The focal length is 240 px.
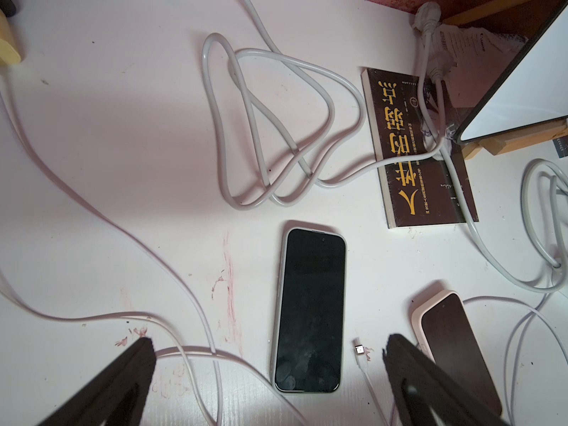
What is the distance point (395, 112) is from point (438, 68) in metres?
0.11

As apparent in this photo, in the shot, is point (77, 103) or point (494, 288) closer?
point (77, 103)

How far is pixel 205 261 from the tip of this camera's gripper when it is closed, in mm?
152

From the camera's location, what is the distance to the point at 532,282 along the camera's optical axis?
381mm

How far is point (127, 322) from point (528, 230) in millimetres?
556

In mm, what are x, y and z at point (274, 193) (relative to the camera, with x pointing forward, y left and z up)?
(267, 12, 21)

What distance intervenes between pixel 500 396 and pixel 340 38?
490 millimetres

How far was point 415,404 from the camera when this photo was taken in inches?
3.31

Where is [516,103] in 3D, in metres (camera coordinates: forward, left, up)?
(0.288, -0.263, 0.117)

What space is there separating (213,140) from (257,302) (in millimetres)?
166

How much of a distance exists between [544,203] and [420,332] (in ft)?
1.15

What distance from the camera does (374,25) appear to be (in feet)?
1.24

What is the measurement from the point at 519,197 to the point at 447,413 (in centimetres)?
48.6

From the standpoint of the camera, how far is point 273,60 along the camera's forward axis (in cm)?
30.1

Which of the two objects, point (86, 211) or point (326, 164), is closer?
point (86, 211)

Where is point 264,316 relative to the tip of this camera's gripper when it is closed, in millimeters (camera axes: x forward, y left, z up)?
(143, 15, -47)

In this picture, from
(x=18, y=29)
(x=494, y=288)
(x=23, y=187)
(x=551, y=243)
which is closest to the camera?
(x=23, y=187)

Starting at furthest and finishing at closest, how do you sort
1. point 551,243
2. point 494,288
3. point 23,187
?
point 551,243, point 494,288, point 23,187

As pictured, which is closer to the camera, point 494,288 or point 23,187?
point 23,187

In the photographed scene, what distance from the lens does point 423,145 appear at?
0.34 meters

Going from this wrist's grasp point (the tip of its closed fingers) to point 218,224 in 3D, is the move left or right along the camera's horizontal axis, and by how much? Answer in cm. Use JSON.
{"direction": "left", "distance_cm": 6.2}

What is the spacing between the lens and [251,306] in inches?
9.30

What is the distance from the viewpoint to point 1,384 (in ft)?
0.54

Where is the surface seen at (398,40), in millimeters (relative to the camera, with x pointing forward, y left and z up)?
(388, -179, 256)

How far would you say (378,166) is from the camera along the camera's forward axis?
308 mm

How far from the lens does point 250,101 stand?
0.26 meters

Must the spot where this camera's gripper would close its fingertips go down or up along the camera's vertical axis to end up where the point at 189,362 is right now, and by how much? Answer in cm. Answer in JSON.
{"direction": "down", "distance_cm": 7.5}
